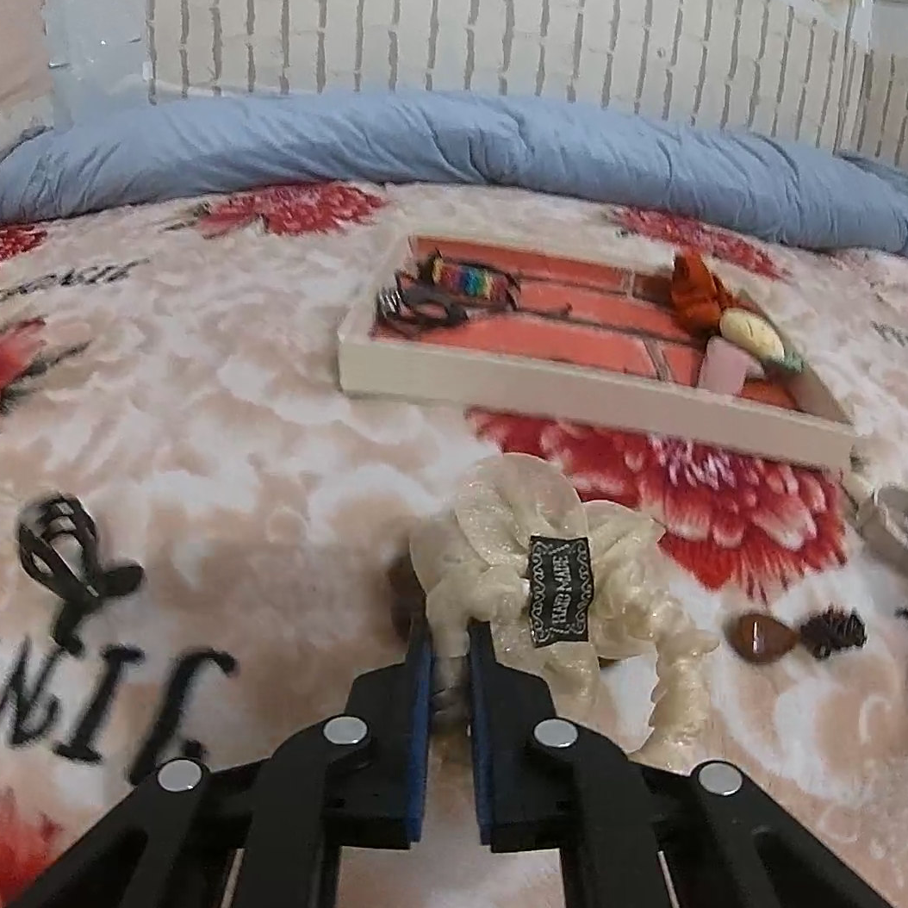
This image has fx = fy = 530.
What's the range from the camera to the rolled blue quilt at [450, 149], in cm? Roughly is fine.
68 centimetres.
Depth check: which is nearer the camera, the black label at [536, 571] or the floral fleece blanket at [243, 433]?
The black label.
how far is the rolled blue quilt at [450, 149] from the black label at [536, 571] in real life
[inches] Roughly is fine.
31 inches.
